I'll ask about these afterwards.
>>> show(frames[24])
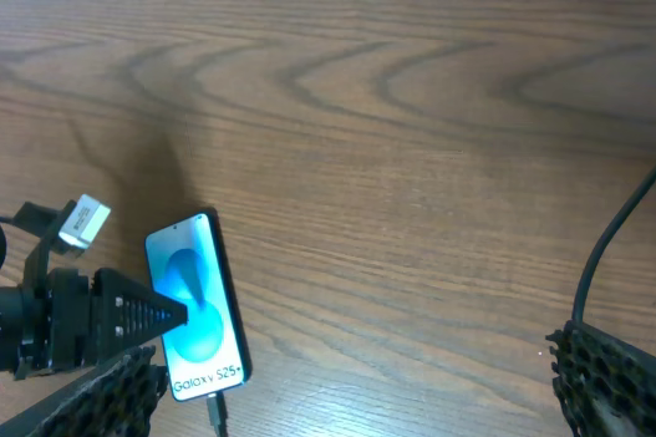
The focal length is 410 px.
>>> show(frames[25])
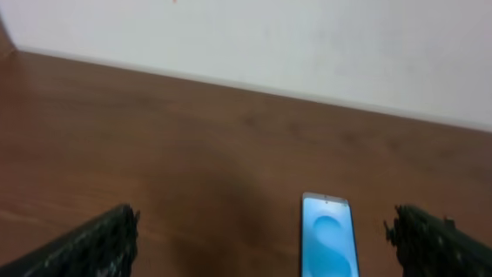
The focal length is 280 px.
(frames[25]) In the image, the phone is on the right.
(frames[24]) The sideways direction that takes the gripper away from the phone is right.
